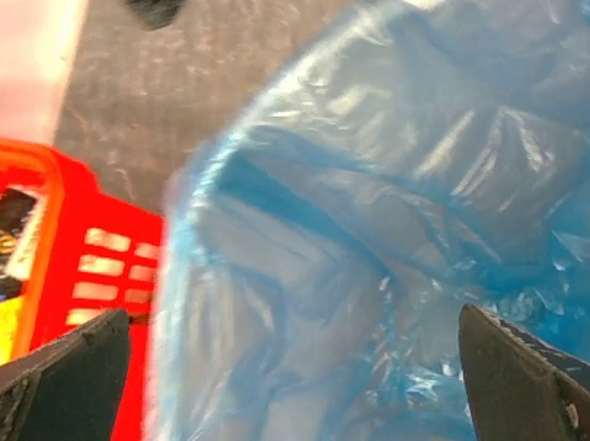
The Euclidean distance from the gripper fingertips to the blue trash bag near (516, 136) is 0.130 metres.
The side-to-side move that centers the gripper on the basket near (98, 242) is 0.110 metres to the left.
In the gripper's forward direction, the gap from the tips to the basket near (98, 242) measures 0.128 metres.
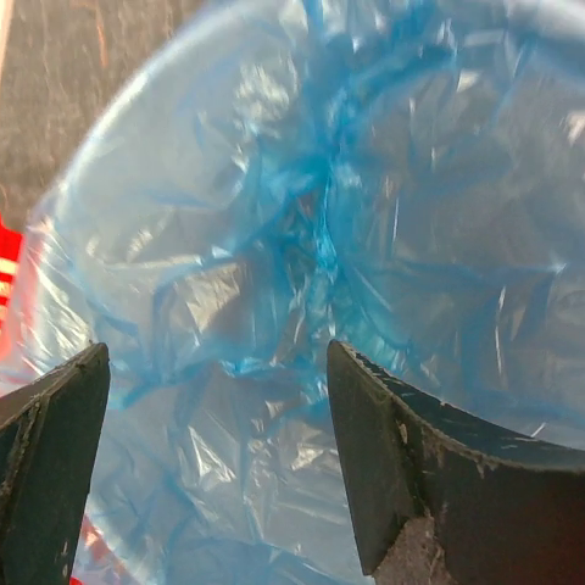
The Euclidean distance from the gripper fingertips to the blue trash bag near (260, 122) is 0.116 metres.
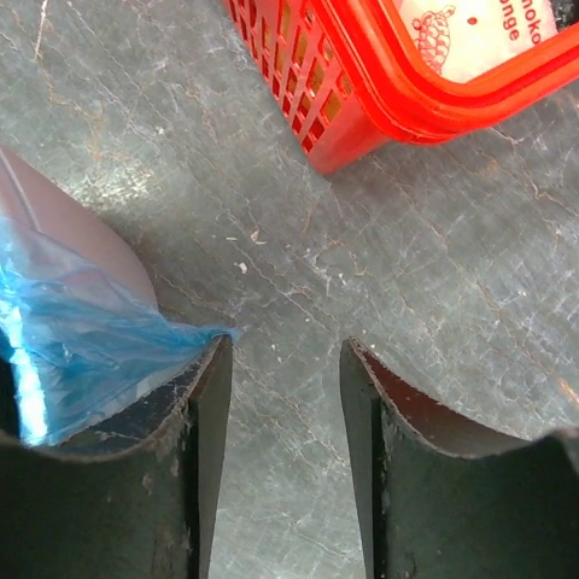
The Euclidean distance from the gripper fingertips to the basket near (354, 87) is 0.082 metres.
